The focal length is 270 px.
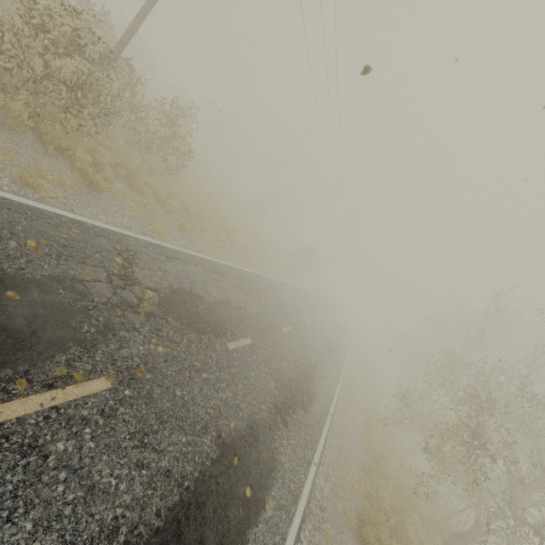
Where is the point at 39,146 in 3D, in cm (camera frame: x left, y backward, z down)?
(553, -647, -298)

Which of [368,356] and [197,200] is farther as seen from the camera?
[368,356]

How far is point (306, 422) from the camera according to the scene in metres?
8.09

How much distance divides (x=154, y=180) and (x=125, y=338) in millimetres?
7890

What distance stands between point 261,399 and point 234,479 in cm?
230

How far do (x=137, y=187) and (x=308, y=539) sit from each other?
1068cm

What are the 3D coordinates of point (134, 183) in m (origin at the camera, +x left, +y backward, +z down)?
(4.67, -9.26, -3.02)

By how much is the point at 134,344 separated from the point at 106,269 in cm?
169

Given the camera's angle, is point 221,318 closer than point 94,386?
No

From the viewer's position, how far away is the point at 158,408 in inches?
164

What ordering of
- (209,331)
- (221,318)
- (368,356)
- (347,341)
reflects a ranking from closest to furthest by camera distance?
(209,331) < (221,318) < (347,341) < (368,356)

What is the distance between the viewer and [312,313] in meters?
20.2

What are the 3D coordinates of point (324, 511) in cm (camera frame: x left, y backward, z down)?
(-120, -637, 558)

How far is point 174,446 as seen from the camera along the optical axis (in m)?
3.97

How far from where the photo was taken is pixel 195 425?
4.54 meters

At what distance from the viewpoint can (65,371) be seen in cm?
338

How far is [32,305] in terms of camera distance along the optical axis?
3605 millimetres

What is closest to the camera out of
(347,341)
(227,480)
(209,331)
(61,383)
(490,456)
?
(61,383)

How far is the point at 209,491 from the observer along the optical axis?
13.1 feet

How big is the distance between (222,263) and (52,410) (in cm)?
856

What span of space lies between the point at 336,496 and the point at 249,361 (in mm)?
4180

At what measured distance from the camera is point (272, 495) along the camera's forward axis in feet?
16.6

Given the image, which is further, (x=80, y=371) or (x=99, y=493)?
(x=80, y=371)
